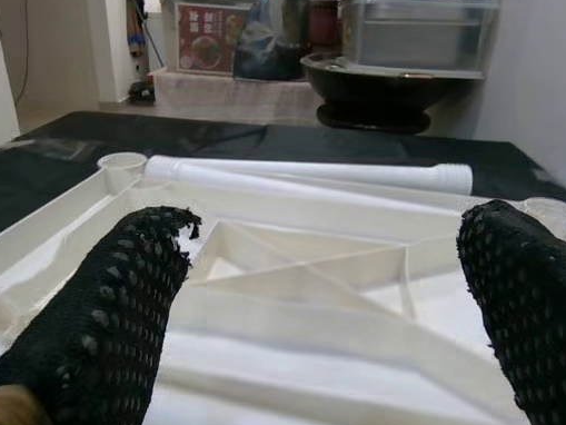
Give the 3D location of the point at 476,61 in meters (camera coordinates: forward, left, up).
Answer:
(0.890, -0.384, 0.299)

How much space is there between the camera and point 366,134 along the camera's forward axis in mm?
797

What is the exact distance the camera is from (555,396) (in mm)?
70

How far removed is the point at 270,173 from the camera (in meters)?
0.535

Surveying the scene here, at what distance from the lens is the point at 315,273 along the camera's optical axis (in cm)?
34.3

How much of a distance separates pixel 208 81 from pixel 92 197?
857 millimetres

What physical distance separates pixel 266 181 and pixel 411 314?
0.673 feet

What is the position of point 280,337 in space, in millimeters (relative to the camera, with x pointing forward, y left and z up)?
(295, 1, -80)

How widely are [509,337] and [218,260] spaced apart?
32.0 centimetres

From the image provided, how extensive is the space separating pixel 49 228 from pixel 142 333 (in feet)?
1.236

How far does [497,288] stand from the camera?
85mm

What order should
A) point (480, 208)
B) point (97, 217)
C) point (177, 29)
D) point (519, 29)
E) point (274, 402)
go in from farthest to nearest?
point (177, 29) > point (519, 29) > point (97, 217) > point (274, 402) > point (480, 208)

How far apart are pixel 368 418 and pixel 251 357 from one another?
82 millimetres

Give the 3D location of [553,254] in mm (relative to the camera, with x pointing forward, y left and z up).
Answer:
(74, -44, -7)

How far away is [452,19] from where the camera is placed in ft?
2.819

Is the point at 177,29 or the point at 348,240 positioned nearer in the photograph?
the point at 348,240

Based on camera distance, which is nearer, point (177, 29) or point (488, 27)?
point (488, 27)

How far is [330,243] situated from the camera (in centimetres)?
41.4

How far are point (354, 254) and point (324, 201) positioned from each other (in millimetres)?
87

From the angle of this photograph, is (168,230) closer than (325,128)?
Yes

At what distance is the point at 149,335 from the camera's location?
79 mm

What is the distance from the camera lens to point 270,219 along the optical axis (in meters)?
0.453

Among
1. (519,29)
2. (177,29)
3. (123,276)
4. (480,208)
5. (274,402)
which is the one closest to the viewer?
(123,276)
